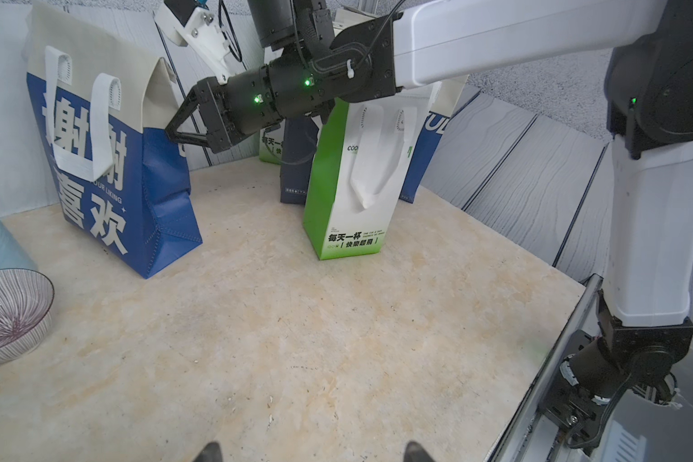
Question: Is the white handle at (373, 146) to the left or right of the bag at (99, 84) in the image?
Answer: right

Question: Is the gripper's fingertip position past the bag at (99, 84) after moving 50 centimetres forward? Reply YES or NO.
Answer: YES

